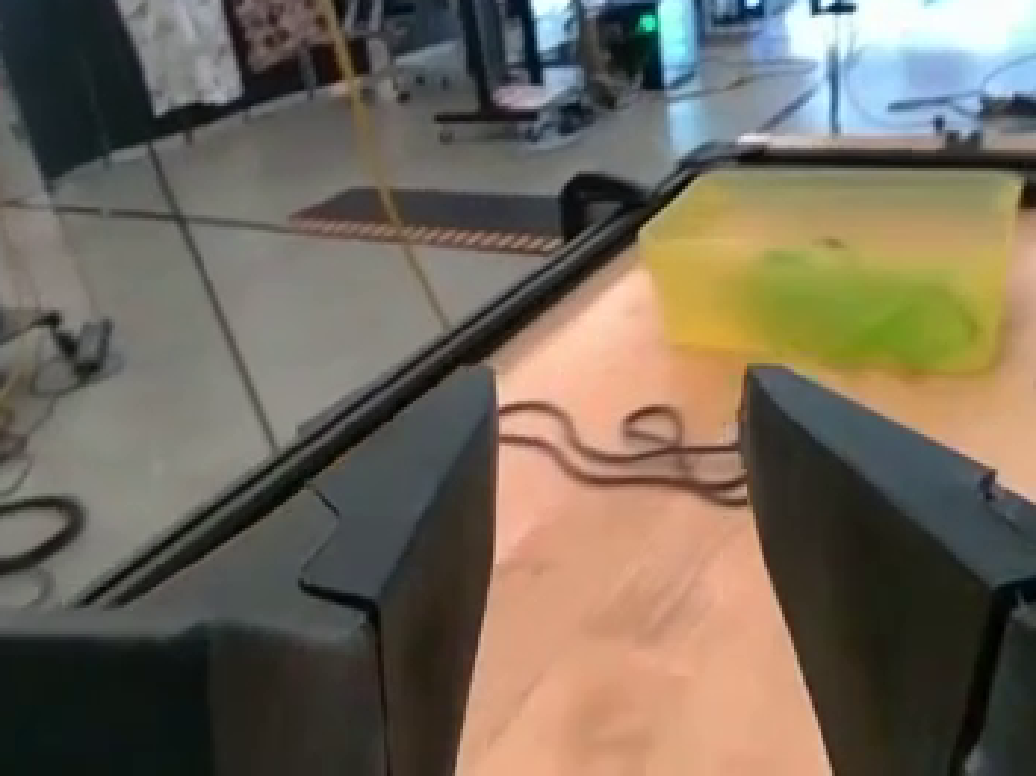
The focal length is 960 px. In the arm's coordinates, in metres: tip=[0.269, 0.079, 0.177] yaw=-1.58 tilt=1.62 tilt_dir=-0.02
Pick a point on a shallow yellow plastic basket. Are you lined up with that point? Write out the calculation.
Shallow yellow plastic basket: pixel (833, 269)
Going straight down, the gripper lands: below the picture
Offset right in the picture ≈ 0.120 m
Offset up in the picture ≈ 0.349 m
Picture right, in the arm's axes = (cos(yaw), sin(yaw)) = (cos(-1.58), sin(-1.58)) = (-0.009, -1.000)
Picture up, in the arm's axes = (-sin(yaw), cos(yaw)) = (1.000, -0.009)
Move = offset right * picture right + offset up * picture up = 0.120 * (-0.009, -1.000) + 0.349 * (1.000, -0.009) = (0.348, -0.123) m
Goal = tip + move = (0.269, 0.079) + (0.348, -0.123) = (0.617, -0.044) m
Distance to move = sqrt(0.348^2 + (-0.123)^2) = 0.369 m
Lined up (within 0.02 m)? 0.369 >= 0.02, so no
